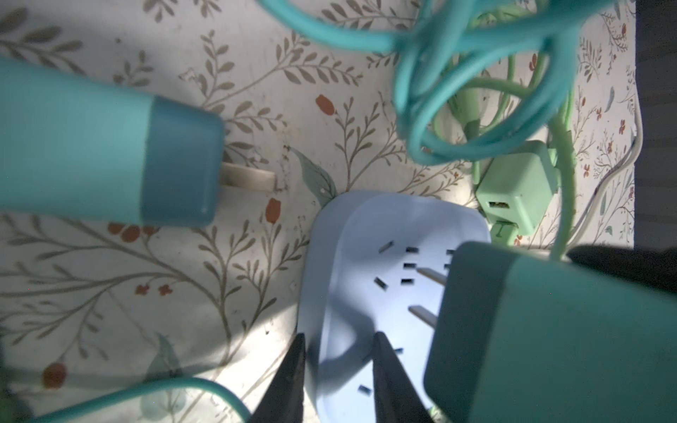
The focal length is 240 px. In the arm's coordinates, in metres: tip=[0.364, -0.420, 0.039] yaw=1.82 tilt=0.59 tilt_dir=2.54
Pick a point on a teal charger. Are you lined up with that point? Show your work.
Teal charger: at (109, 152)
Spot straight below the gripper: (336, 348)
Gap right in the image: about -0.057 m
Gap up in the image: about 0.066 m
Image right, in the arm's axes = (cos(yaw), sin(yaw)) = (cos(1.82), sin(1.82)) = (-0.247, 0.969)
Image up, in the arm's axes = (-sin(yaw), cos(yaw)) = (-0.969, -0.247)
Move = gap right * image right + gap up * image up = -0.057 * (-0.247, 0.969) + 0.066 * (-0.969, -0.247) = (-0.050, -0.072) m
New position = tip + move = (0.364, -0.420) + (-0.050, -0.072) = (0.314, -0.492) m
Length of the move = sqrt((-0.050)^2 + (-0.072)^2) = 0.088 m
Lined up (within 0.02 m)? 0.088 >= 0.02, so no
